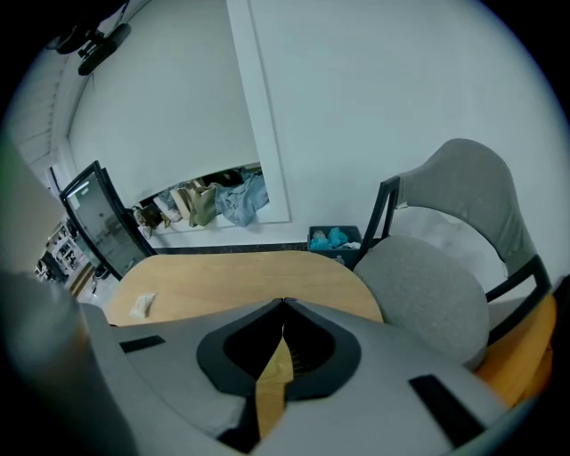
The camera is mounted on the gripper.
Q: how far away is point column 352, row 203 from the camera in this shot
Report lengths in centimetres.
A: It's roughly 70.4 centimetres from the lens.
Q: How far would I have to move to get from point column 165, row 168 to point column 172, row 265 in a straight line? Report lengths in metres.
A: I'd say 0.944 metres.
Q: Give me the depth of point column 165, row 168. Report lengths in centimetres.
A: The depth is 83.1 centimetres.
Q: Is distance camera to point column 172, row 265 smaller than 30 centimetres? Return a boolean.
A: False
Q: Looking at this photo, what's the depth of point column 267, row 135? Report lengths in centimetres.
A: That's 53.6 centimetres.
